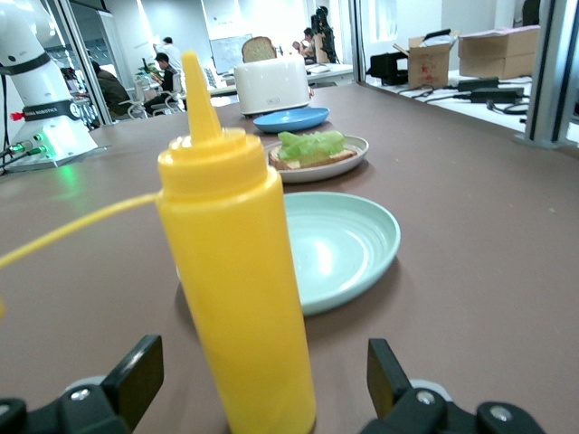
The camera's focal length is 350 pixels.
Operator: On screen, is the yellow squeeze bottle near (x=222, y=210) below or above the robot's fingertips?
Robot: Above.
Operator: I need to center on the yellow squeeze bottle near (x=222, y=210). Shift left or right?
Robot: Left.
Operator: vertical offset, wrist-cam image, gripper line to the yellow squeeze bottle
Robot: Up: 68 mm.
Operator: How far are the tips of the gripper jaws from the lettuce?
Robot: 393 mm.
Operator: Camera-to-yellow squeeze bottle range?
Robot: 113 mm.
